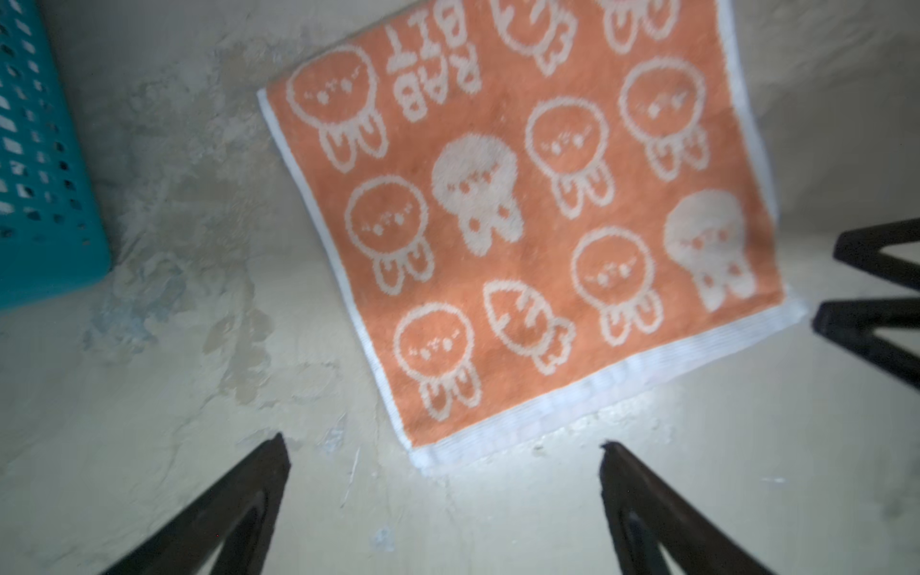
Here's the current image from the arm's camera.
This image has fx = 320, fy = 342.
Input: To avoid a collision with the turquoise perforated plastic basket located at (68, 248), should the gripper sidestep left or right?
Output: right
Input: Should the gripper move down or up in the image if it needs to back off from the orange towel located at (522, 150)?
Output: down
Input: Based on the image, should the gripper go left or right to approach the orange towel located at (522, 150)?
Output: right
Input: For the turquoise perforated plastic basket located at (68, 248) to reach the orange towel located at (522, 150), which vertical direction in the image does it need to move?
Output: up
